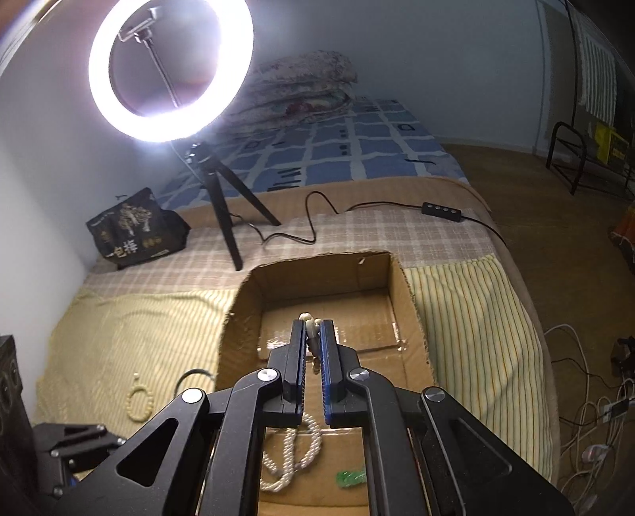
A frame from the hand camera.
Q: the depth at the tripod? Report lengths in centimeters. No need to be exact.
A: The camera sees the tripod at a depth of 34 cm.
